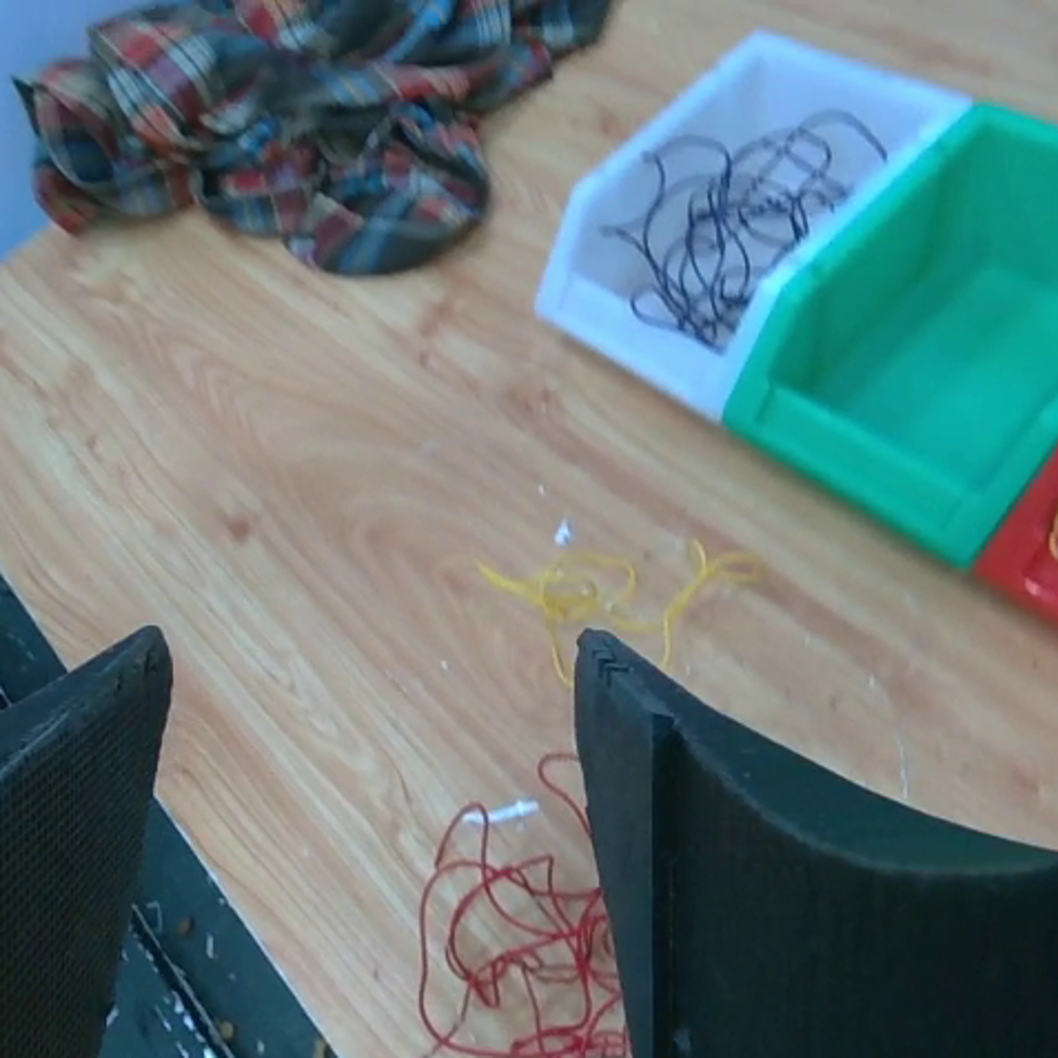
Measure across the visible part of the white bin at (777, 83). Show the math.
Real size ≈ 18.9 cm
Edge pixels: (606, 355), (842, 58)
Size in pixels = √((842 − 606)² + (355 − 58)²) = 379 px
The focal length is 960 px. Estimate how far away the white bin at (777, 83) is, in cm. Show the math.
Distance from the camera = focal length × real size ÷ size in pixels = 960 × 18.9 ÷ 379 = 47.9 cm
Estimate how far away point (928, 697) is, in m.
0.38
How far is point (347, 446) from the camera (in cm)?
52.7
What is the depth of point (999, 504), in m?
0.36
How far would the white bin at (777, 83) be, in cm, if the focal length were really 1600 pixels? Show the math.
Distance from the camera = focal length × real size ÷ size in pixels = 1600 × 18.9 ÷ 379 = 79.8 cm
